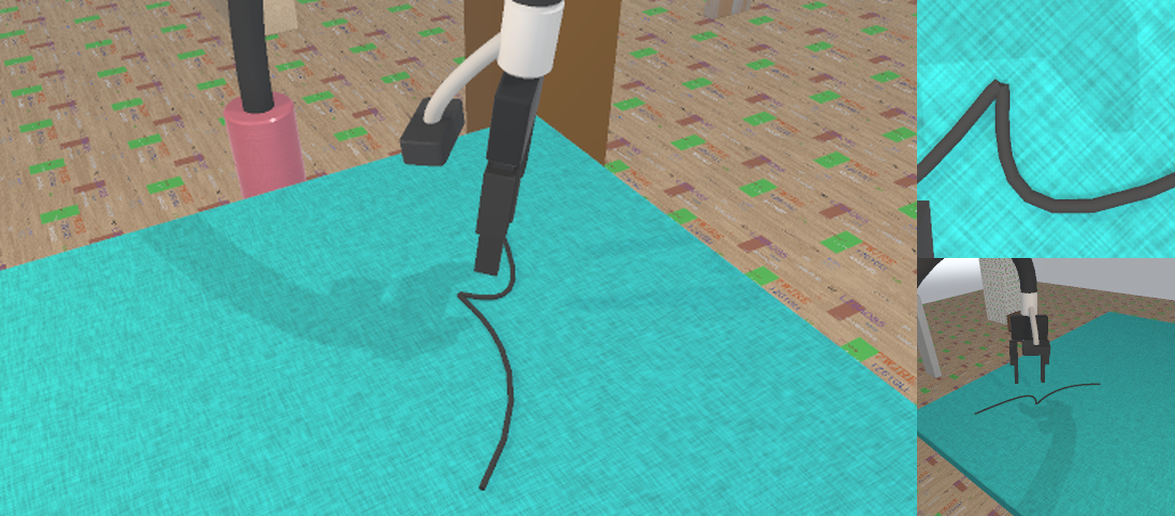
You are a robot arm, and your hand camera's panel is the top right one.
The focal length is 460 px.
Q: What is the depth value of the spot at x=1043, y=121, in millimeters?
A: 170
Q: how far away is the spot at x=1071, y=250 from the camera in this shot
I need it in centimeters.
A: 18.1
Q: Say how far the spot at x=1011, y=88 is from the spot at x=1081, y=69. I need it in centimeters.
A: 2.6
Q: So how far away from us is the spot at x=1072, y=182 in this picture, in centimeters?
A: 17.6
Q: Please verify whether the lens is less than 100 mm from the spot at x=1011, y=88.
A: no
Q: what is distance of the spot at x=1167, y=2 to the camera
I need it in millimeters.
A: 168
